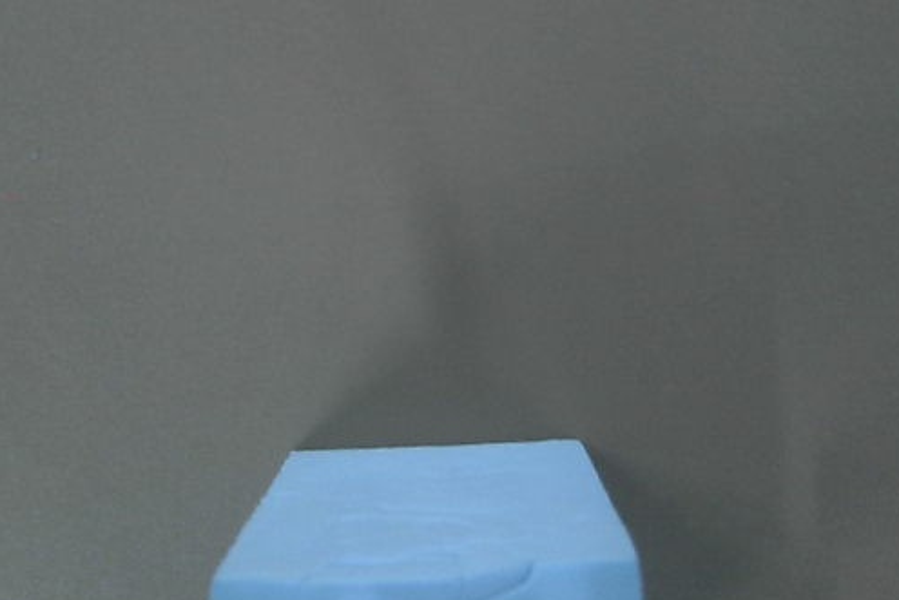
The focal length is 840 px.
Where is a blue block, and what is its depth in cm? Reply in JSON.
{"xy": [477, 548], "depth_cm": 12.4}
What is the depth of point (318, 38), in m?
0.177
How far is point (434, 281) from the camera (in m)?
0.178
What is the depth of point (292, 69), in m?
0.178
